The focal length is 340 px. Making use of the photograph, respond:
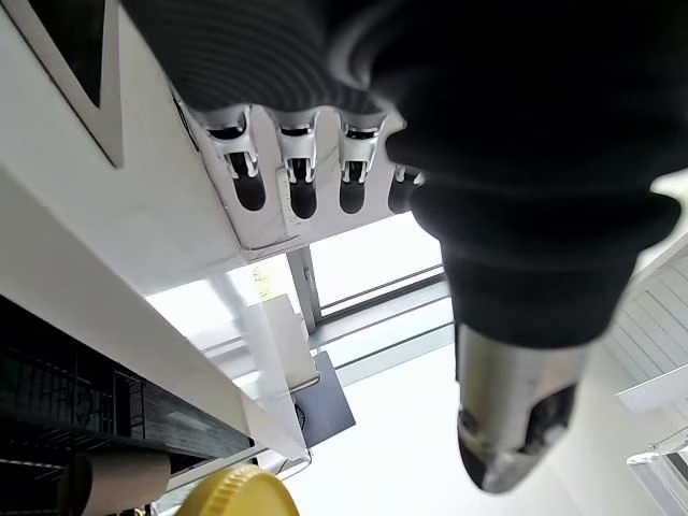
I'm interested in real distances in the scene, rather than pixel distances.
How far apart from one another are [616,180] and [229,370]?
312 mm

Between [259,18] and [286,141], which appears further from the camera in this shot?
[286,141]

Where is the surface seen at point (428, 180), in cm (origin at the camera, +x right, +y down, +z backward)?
(1.4, -1.8, -6.1)

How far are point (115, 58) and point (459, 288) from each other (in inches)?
12.95

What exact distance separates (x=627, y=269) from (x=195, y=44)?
8.9cm

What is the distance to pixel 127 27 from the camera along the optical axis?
15.68 inches

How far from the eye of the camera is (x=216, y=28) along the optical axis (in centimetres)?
6.2

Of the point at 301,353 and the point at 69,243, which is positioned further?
the point at 301,353

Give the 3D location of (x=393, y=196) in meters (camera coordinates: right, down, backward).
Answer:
(0.023, -0.041, -0.171)

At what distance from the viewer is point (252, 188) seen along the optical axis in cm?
15.8

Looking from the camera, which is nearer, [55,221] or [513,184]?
[513,184]

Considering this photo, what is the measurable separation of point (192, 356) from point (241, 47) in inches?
8.91

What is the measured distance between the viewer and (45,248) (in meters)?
0.134

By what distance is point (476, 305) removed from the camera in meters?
0.064

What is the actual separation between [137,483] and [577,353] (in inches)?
22.64

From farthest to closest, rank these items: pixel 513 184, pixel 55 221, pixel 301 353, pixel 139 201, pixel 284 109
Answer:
pixel 301 353
pixel 139 201
pixel 55 221
pixel 284 109
pixel 513 184

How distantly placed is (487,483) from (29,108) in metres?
0.210

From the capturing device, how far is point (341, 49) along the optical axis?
5.9 cm

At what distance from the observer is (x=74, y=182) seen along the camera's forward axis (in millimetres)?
146

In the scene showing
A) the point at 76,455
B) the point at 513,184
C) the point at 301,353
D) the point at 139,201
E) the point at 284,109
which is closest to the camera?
the point at 513,184

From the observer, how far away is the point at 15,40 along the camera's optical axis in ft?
0.439

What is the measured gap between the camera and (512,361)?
0.067 meters

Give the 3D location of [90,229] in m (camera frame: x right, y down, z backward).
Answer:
(-0.112, -0.020, -0.146)
